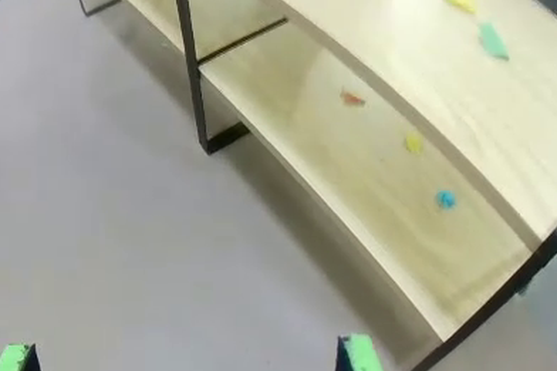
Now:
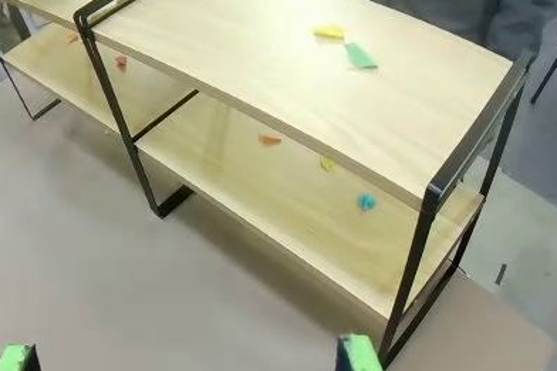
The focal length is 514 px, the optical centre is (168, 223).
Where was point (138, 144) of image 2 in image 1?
[202, 68]
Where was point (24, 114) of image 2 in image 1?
[78, 8]
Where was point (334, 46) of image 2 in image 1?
[463, 18]
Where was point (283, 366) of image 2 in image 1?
[309, 348]
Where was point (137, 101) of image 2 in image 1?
[209, 20]
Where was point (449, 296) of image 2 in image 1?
[496, 315]
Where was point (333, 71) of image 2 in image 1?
[460, 49]
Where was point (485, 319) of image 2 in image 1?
[525, 349]
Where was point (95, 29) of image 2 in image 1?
out of view
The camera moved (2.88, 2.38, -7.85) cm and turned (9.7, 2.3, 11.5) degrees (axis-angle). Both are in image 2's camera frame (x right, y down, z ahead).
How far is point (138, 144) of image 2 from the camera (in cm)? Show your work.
Match in image 1: (202, 68)
Lens distortion: small
With the camera's turn undone = (202, 68) rotated by (-9.7, -2.3, -11.5) degrees = (159, 157)
Parallax in x = 159 - 138 = 21 px
Pixels from centre = 159 - 168 = -9 px
Depth = (focal length * move right - pixels from centre * move ahead) / parallax = (514 * 2.88 - (-9) * (-7.85)) / 21 = (1480.32 - 70.65) / 21 = 1409.67 / 21 = 67.1 cm
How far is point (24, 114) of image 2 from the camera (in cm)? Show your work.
Match in image 1: (78, 8)
Lens distortion: too large to triangulate
Estimated depth ≈ 104.7 cm
